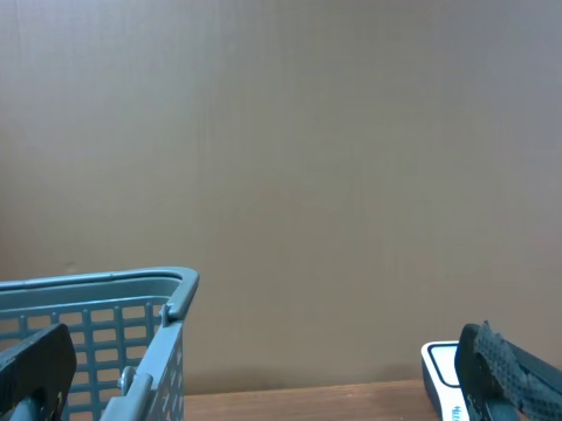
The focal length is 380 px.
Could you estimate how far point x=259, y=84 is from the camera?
61.7 centimetres
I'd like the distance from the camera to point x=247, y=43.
61.0 centimetres
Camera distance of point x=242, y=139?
62.5 centimetres
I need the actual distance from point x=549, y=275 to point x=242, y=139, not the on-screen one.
57.2 centimetres
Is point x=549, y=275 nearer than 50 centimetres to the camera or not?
no
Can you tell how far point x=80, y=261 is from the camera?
64.1 centimetres
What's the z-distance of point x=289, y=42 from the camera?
61.2 centimetres
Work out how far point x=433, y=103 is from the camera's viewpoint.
62.7 centimetres
